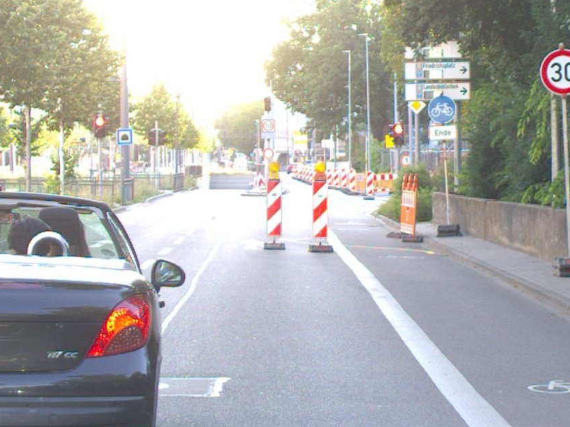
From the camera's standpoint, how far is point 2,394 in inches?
386

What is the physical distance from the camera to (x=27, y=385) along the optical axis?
9.77m

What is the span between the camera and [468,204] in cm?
5466

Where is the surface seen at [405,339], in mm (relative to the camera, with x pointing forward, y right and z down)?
(20814, 1074, 1116)

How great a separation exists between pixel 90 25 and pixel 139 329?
51018mm

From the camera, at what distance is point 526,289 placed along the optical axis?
28.8 metres

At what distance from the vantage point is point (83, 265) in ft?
35.5

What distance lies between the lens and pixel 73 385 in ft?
32.3

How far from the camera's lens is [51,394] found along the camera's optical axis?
9788 millimetres

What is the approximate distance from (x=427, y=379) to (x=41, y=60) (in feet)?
114

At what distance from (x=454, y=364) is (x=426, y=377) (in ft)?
3.65

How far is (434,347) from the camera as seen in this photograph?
19.9 metres

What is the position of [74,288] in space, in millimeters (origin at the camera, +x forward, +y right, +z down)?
(9986, -901, 321)

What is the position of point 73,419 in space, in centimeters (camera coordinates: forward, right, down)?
(988, -90, 87)

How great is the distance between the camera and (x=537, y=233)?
39076 mm
